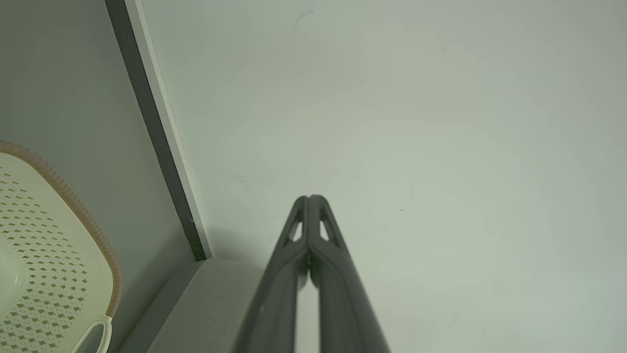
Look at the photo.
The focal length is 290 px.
[request] I'm trying to figure out if the surface at (4, 345) or the surface at (102, 200) is closer to the camera. Which? Return JSON.
[reply] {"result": "surface at (4, 345)"}
[request] Relative to the camera, is the surface at (421, 141) farther off than the surface at (64, 277)? Return JSON.
[reply] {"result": true}
[request] depth of the surface at (118, 112)
I need it in mm. Return JSON.
[reply] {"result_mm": 572}
[request] in the picture how much farther away the surface at (494, 184) is than the surface at (579, 11)
I need it in mm. Return JSON.
[reply] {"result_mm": 134}
[request] How far is the surface at (118, 112) from the surface at (4, 345) (mm)? Return JSON.
[reply] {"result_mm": 436}
